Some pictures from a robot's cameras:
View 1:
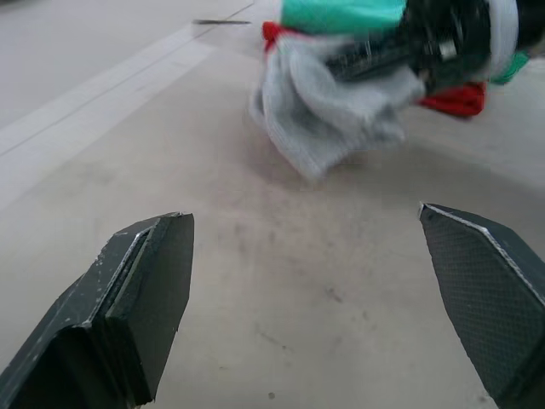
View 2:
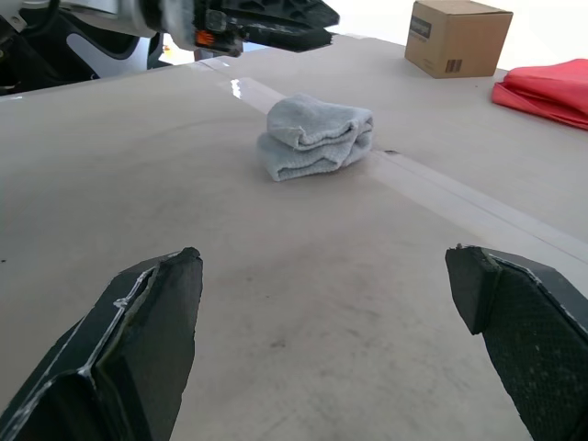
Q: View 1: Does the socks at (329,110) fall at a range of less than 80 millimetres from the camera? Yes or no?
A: no
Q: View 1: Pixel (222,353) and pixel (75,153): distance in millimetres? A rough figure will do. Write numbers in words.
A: one hundred sixty-five millimetres
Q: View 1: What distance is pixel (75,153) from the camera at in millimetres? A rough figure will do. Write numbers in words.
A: two hundred fifteen millimetres
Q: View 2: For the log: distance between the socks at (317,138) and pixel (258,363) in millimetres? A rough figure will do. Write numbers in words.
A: two hundred millimetres
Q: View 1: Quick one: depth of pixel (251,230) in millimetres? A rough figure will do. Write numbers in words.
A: one hundred eighty-one millimetres
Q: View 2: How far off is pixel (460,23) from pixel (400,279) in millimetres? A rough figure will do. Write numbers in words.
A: four hundred ninety-three millimetres
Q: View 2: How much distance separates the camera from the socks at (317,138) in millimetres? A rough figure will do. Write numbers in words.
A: three hundred fifteen millimetres
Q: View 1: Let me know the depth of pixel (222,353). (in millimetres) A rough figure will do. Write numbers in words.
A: one hundred thirty-one millimetres
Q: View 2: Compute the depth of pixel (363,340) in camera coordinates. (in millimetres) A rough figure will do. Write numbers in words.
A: one hundred ninety-two millimetres
